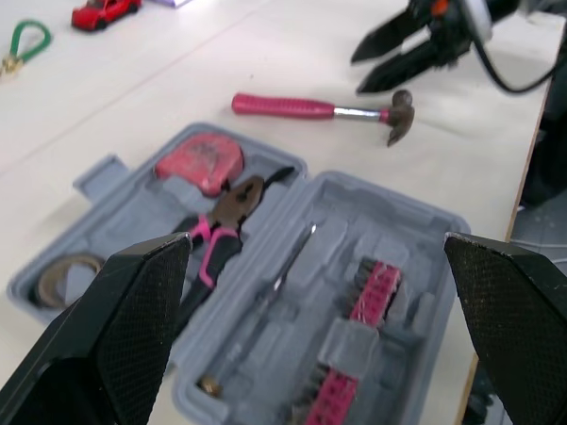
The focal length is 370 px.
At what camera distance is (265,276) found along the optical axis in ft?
0.78

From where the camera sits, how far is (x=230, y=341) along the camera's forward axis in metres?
0.21

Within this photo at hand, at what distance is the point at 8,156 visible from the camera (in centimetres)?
33.3

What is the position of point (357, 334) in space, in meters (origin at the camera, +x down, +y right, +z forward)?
(0.070, 0.042, 0.212)

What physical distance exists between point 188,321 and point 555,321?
19.5 centimetres

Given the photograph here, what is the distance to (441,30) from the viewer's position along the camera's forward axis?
0.29 metres

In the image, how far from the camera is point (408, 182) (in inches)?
12.37

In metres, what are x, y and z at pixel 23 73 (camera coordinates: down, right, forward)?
(-0.159, -0.298, 0.424)

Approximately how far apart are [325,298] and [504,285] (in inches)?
6.44

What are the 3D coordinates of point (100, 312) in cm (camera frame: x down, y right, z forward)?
(1.6, -3.0, 6.1)

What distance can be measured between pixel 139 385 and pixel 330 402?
0.478 feet

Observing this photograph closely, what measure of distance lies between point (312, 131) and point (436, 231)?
5.99 inches

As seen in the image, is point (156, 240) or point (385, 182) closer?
point (156, 240)

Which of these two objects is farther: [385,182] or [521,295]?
[385,182]

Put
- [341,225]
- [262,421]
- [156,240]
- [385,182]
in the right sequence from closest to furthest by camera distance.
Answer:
[156,240] < [262,421] < [341,225] < [385,182]

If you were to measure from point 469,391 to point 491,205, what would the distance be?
0.498 ft

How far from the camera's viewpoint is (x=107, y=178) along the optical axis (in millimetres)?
279

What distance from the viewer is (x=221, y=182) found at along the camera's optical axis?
0.29m

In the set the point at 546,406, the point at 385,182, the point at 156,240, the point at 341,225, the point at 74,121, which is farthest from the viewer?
the point at 74,121

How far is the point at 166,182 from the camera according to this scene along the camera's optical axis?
29.0 centimetres

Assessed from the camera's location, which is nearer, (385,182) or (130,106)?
(385,182)

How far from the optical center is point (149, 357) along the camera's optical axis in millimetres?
73

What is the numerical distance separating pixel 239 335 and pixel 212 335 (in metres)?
0.02
